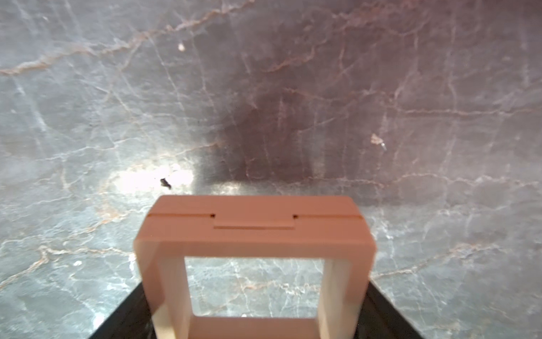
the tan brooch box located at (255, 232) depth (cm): 6.9
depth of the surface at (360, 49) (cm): 10.0
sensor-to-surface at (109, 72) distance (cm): 9.4
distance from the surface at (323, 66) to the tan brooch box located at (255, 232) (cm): 7.1
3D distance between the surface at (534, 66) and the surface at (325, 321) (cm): 13.4
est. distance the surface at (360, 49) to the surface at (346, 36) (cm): 0.8
